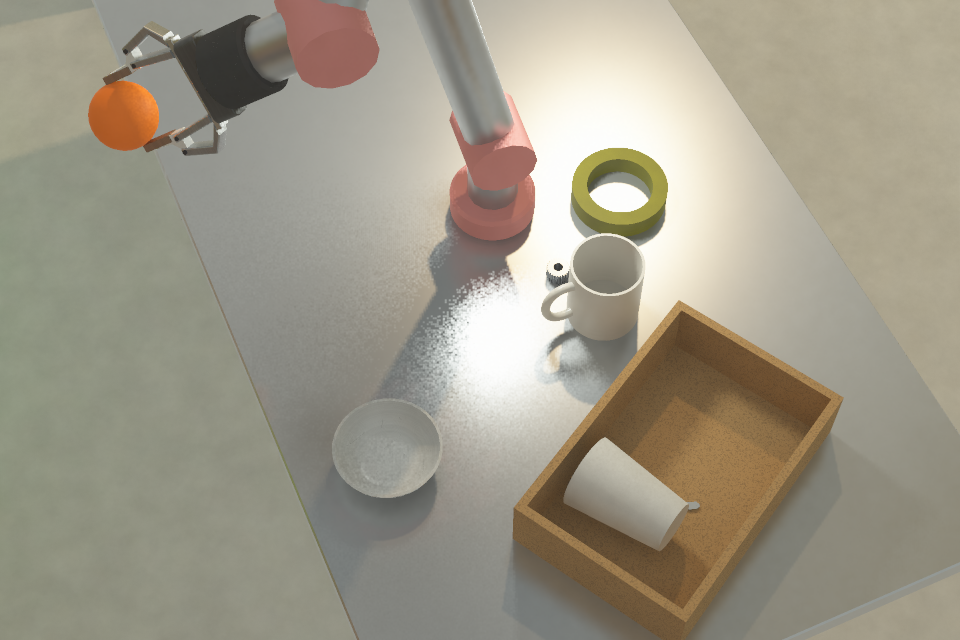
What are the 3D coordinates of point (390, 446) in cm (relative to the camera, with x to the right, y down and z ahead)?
(-9.4, 13.3, 166.9)

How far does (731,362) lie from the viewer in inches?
66.40

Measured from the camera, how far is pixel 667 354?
172.8cm

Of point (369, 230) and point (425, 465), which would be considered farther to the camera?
point (369, 230)

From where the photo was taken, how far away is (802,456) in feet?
5.192

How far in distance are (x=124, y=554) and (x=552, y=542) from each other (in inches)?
39.24

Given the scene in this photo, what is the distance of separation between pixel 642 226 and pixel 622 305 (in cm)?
15.6

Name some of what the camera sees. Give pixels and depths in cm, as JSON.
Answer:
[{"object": "mug", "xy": [602, 274], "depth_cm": 176.9}]

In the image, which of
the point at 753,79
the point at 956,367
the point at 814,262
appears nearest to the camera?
the point at 814,262

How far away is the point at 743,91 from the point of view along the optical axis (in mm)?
2806

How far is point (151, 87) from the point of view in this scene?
193.2 cm

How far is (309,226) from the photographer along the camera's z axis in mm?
1823

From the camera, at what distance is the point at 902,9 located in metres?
2.907

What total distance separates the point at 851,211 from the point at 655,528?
1.263 m

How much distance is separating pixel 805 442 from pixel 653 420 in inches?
6.77

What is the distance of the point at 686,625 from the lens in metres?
1.509

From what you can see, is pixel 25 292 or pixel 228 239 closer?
pixel 228 239

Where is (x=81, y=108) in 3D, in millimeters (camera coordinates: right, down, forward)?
(-702, -373, 2789)
